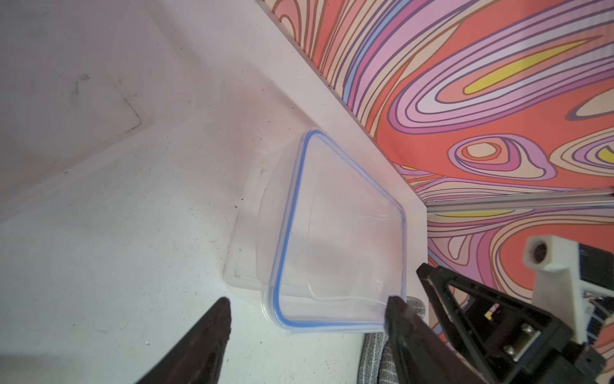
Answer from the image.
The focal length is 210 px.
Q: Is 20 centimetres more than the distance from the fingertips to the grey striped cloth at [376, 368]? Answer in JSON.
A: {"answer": false}
